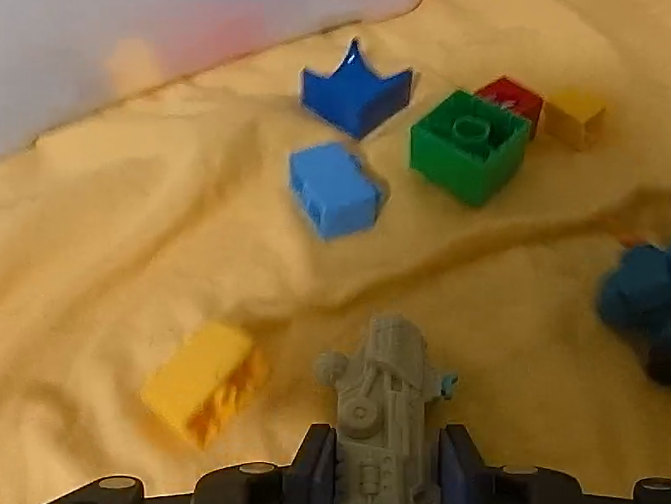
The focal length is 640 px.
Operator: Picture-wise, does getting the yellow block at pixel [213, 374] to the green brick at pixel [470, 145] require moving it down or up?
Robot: up
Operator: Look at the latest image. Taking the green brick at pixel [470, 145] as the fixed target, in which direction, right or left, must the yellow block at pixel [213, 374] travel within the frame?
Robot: right
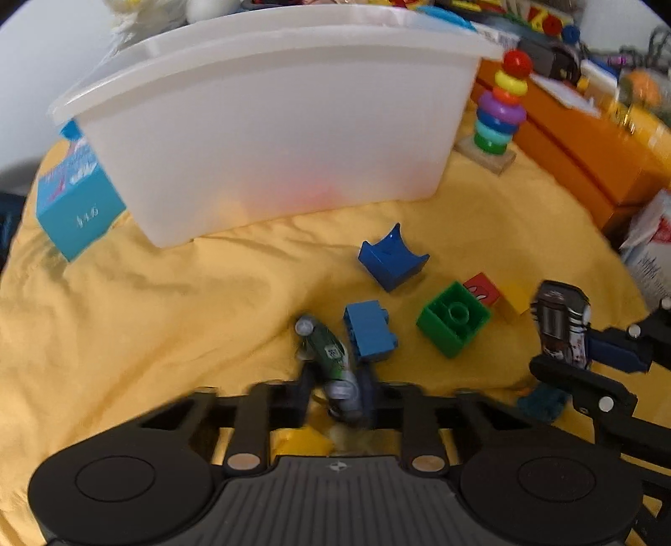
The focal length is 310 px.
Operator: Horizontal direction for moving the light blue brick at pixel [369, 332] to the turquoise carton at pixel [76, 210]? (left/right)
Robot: left
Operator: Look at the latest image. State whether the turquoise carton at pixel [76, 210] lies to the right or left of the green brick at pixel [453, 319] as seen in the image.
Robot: left
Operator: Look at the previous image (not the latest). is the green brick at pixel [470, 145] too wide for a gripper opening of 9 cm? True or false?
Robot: false
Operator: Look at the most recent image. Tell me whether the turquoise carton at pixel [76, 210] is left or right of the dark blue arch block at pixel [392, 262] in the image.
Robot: left
